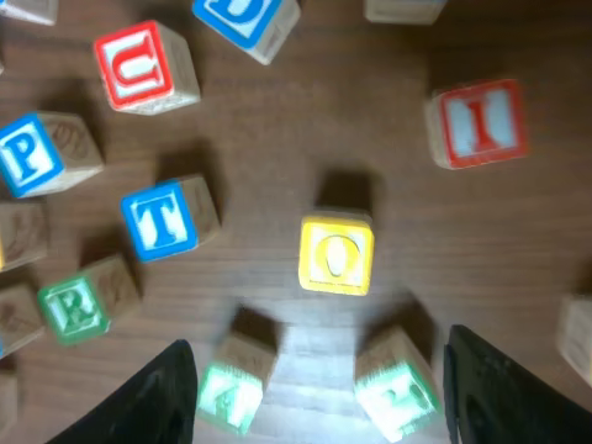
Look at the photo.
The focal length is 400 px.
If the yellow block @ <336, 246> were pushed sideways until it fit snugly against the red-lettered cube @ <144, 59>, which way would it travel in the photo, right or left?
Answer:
left
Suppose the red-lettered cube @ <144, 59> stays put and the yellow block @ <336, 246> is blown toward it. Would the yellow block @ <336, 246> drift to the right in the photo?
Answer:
no
